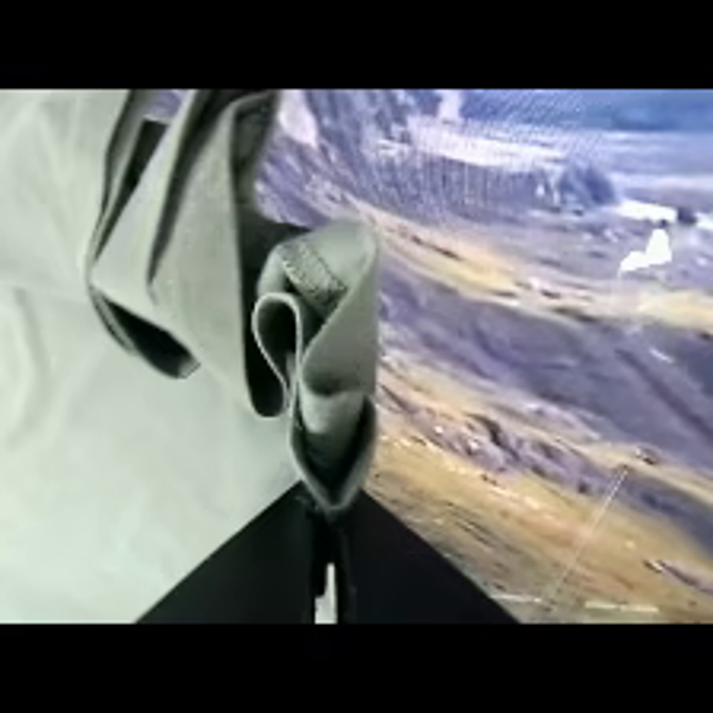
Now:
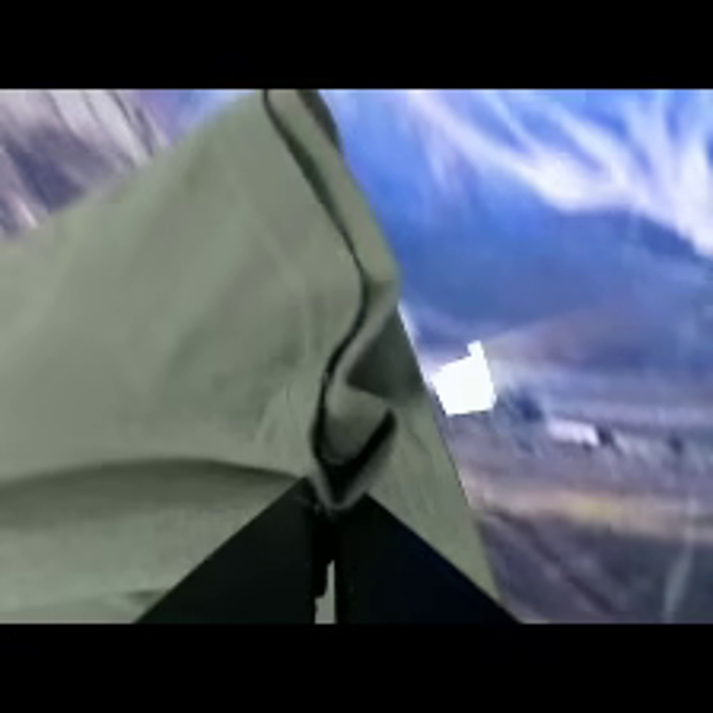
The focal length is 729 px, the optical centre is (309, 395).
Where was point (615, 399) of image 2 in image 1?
[657, 165]
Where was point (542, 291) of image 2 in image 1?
out of view
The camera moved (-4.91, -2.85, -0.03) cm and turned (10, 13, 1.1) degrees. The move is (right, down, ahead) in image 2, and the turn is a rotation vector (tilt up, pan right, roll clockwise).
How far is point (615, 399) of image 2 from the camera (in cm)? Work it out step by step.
In image 1: (657, 165)
Lens distortion: small
With the camera's turn undone = (657, 165) rotated by (-10, -13, -1.1) degrees = (459, 307)
Parallax in x = 459 − 615 = -156 px
Pixels from centre = 459 − 309 = 150 px
Depth = (focal length × move right − pixels from centre × move ahead) ÷ parallax = (729 × (-4.91) − 150 × (-0.03)) ÷ (-156) = (-3579.39 − (-4.5)) ÷ (-156) = -3574.89 ÷ (-156) = 22.9 cm
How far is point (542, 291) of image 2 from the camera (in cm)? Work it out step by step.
In image 1: out of view, so can't triangulate
Depth ≈ 22.8 cm
